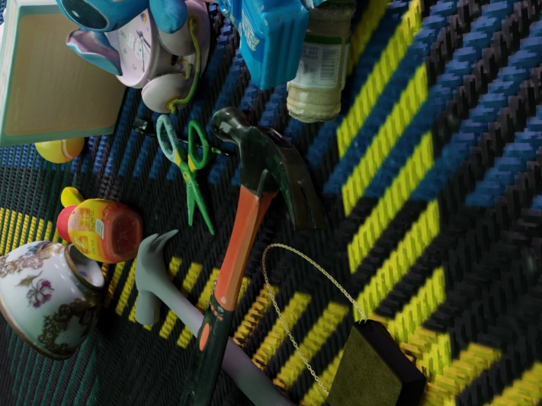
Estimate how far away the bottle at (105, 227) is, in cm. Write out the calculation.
Edge pixels: (67, 231), (142, 231)
Physical size ≈ 9.0 cm
Apparent size = 142 - 67 = 75 px
Focal length ≈ 700 px
Depth = focal length × physical size / apparent size = 700 × 9.0 / 75 = 84.0 cm
